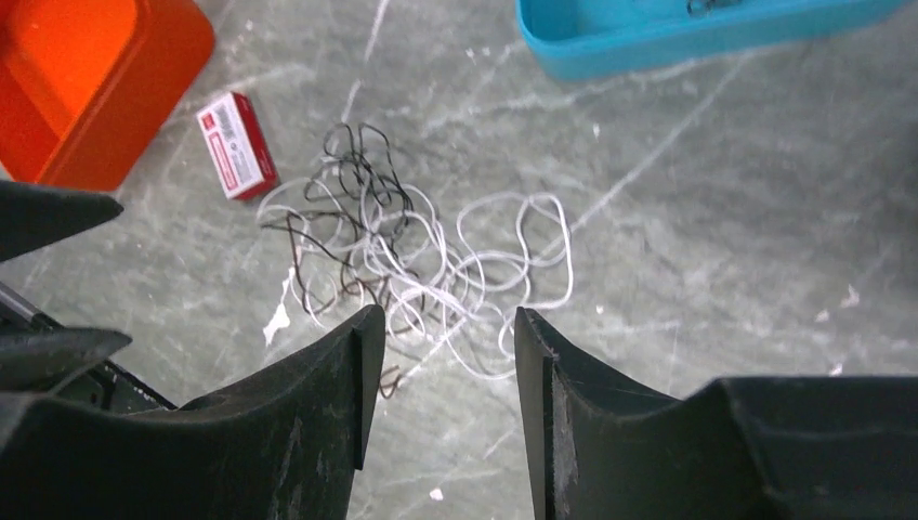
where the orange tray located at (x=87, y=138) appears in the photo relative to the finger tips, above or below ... above
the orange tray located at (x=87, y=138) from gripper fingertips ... 0.350 metres
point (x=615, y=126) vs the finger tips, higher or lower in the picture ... higher
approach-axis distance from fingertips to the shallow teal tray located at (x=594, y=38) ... 0.141 metres
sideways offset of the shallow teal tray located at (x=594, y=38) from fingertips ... right 0.066 metres
